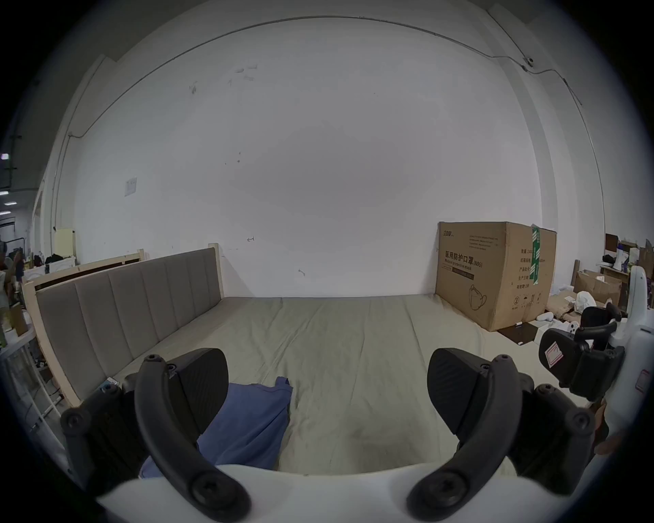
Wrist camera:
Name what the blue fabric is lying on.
the bed

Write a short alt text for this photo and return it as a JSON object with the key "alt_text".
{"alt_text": "Wide-angle view from a robot gripper over a bed with a padded headboard, a cardboard box and a crumpled blue cloth, against a white wall."}

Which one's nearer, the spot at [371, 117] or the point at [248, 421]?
the point at [248, 421]

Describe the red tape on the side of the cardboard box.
The tape on the side of the cardboard box is green, not red.

